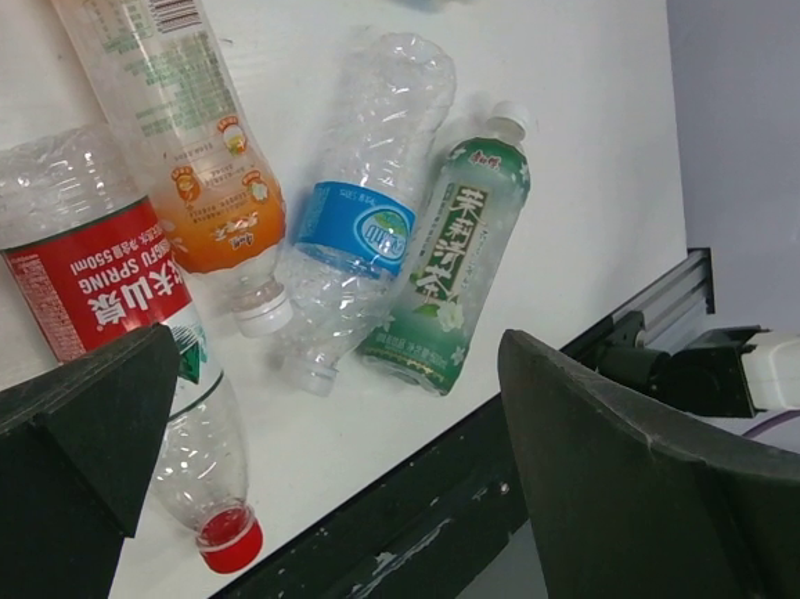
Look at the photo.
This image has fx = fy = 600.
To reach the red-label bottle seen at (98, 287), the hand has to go left.
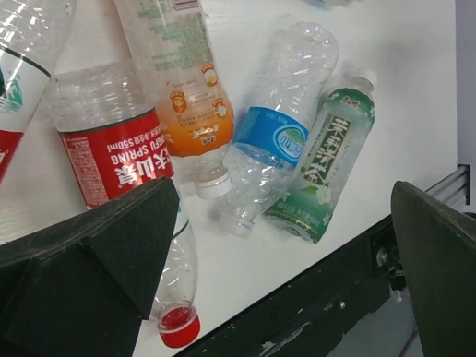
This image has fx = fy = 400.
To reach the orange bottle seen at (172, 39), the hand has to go left.
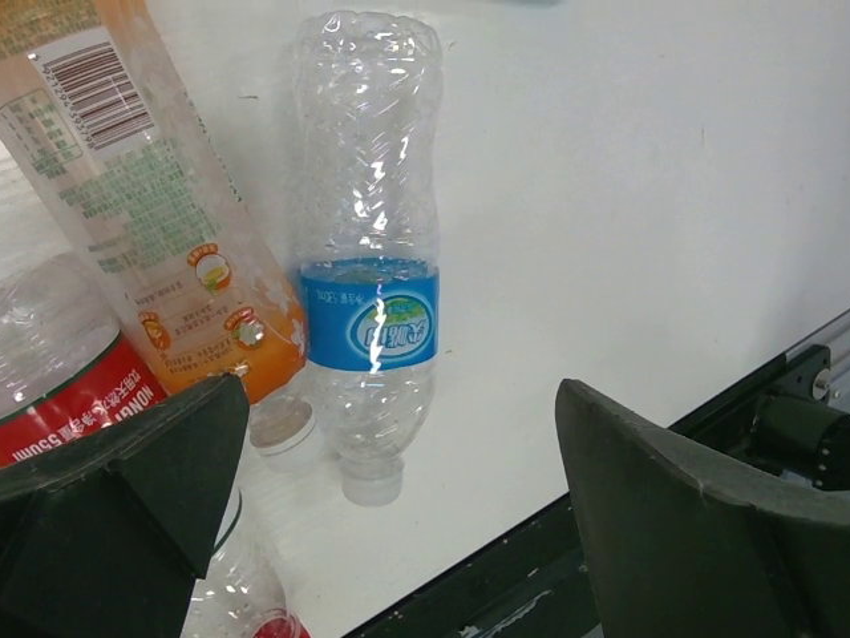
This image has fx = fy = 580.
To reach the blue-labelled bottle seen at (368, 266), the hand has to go left.
